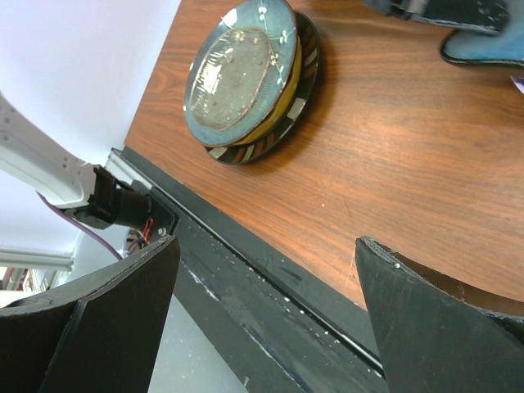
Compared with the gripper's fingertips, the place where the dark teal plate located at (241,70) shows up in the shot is higher.
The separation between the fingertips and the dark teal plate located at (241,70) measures 34.9 cm.
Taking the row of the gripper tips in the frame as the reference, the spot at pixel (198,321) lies below it.
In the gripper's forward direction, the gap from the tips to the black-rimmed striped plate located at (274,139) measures 22.5 cm.
